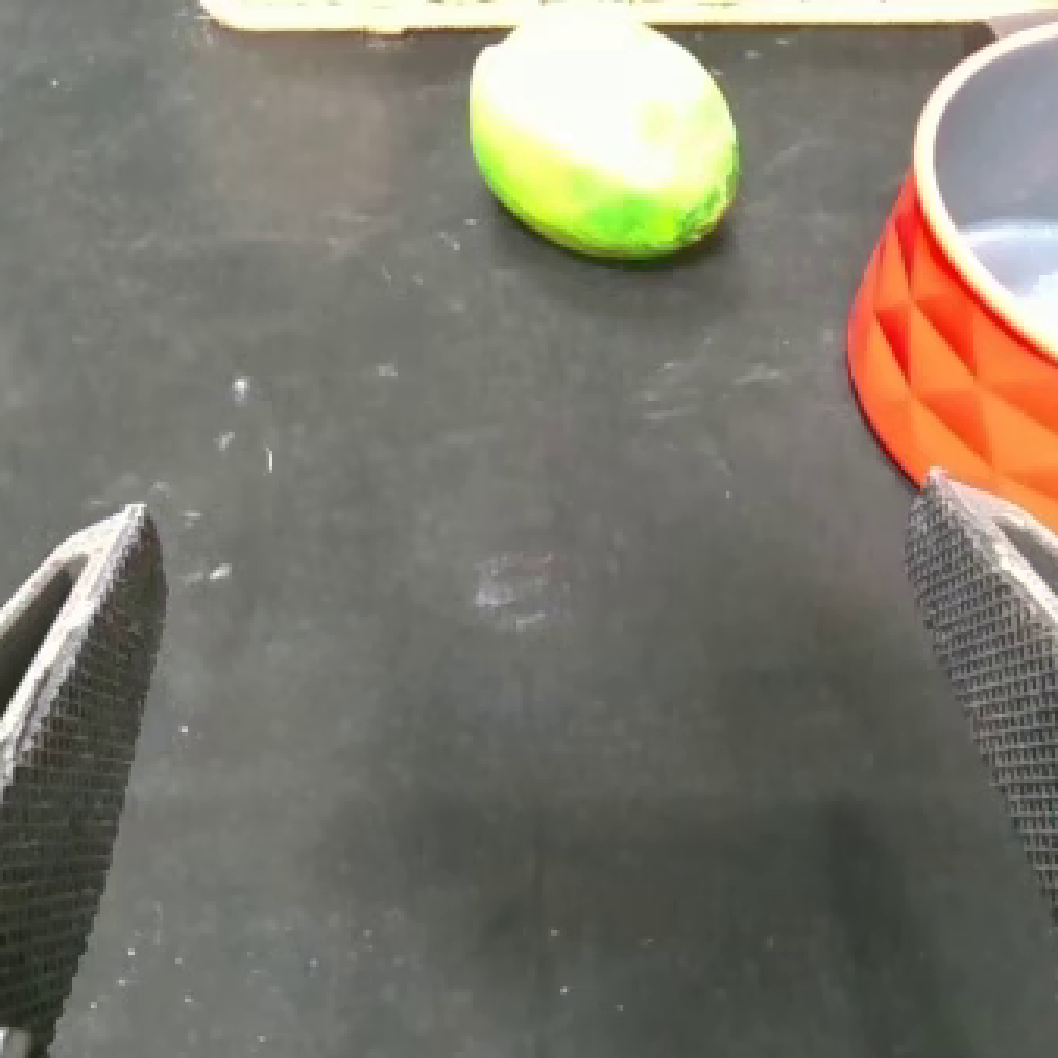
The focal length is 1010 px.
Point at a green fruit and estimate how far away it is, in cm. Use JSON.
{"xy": [602, 111], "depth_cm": 27.2}
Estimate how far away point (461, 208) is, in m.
0.328
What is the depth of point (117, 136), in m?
0.346
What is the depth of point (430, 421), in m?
0.283
